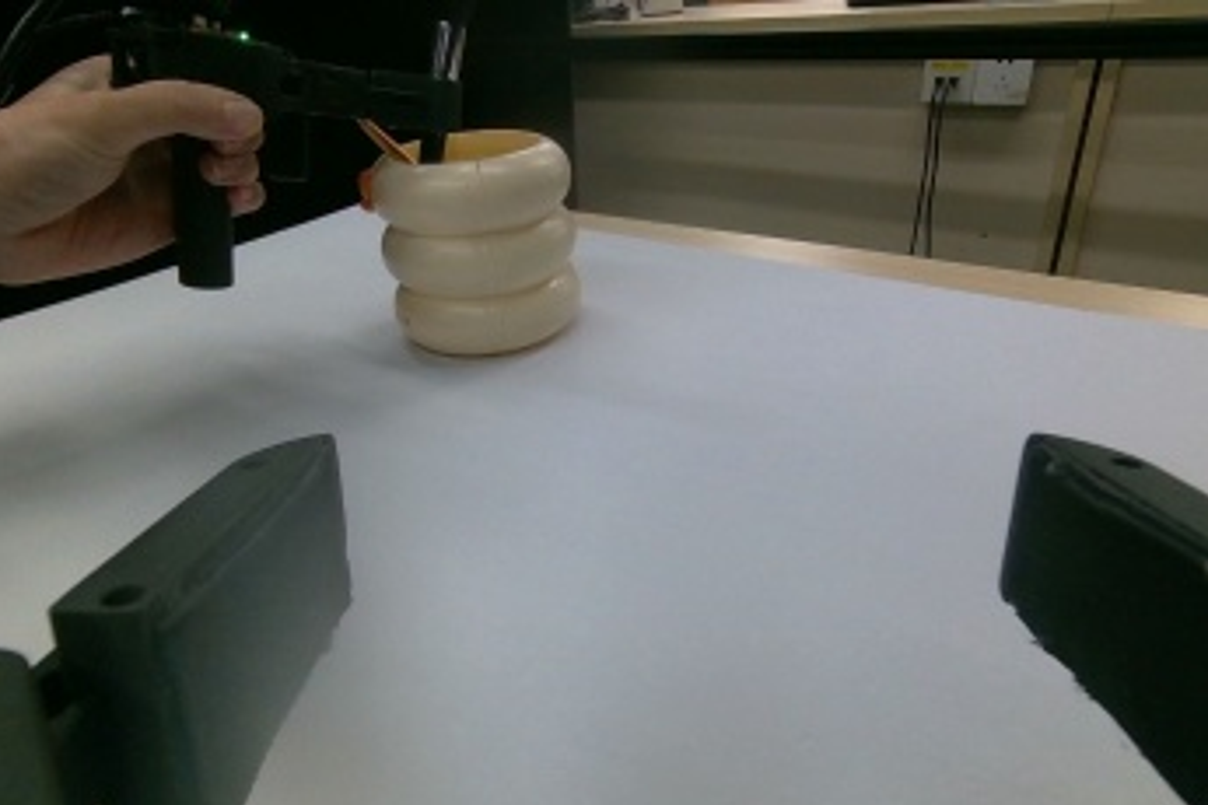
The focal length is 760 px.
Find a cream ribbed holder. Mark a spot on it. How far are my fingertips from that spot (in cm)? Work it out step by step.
Where the fingertips would meet: at (668, 463), depth: about 11.2 cm
Cream ribbed holder: at (481, 232), depth: about 36.3 cm
Ahead = object depth - fingertip depth = 36.3 - 11.2 = 25.1 cm
Right of the fingertips: about -6.9 cm
Down from the fingertips: about -9.5 cm
Total distance = sqrt(ahead^2 + right^2 + down^2) = sqrt(25.1^2 + (-6.9)^2 + (-9.5)^2) = 27.7 cm
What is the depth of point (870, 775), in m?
0.183
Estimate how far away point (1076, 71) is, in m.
1.230
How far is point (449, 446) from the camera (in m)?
0.326
